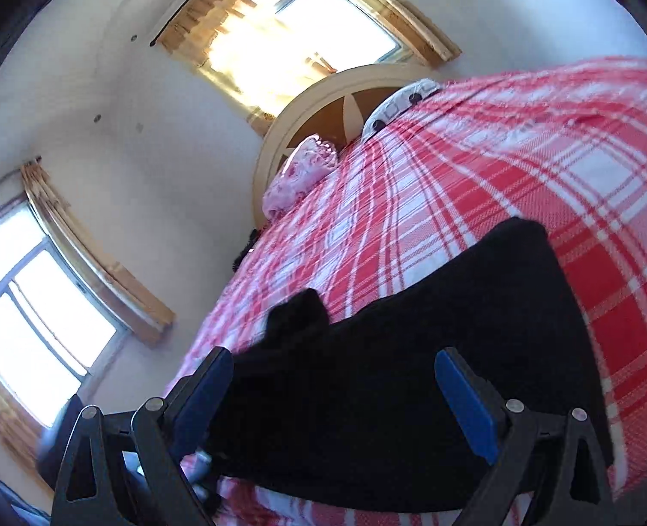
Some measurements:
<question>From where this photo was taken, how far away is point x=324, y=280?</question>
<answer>about 0.38 metres</answer>
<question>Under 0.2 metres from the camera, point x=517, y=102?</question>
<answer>no</answer>
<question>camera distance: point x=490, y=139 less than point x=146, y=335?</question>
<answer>yes</answer>
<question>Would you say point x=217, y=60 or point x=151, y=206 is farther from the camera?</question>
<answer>point x=151, y=206</answer>
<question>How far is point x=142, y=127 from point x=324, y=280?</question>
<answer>about 2.61 metres</answer>
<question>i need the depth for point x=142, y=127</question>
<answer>about 1.81 metres</answer>
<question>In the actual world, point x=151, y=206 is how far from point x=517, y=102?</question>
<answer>about 2.62 metres</answer>
